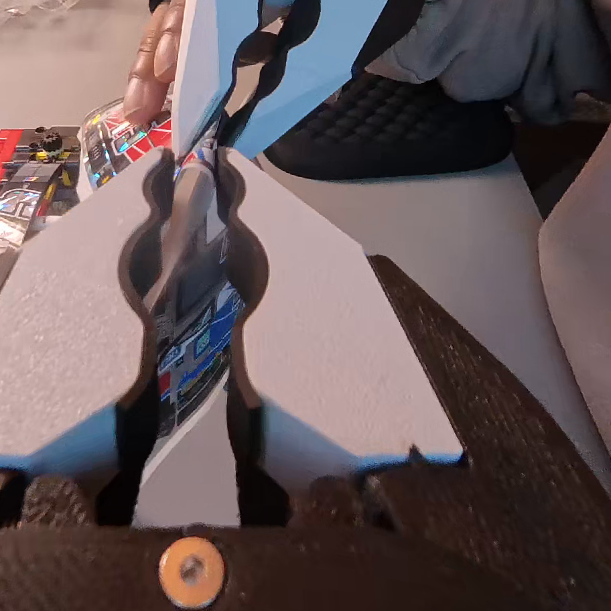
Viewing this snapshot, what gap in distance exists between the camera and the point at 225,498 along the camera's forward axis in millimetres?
256

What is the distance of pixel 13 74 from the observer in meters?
0.427

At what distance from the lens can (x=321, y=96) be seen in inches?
6.90

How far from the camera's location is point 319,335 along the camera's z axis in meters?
0.084

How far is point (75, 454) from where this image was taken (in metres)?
0.066

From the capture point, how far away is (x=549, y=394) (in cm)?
30.9

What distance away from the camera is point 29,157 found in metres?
0.295

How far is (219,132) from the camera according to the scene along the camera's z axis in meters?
0.158

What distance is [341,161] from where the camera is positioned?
14.69 inches
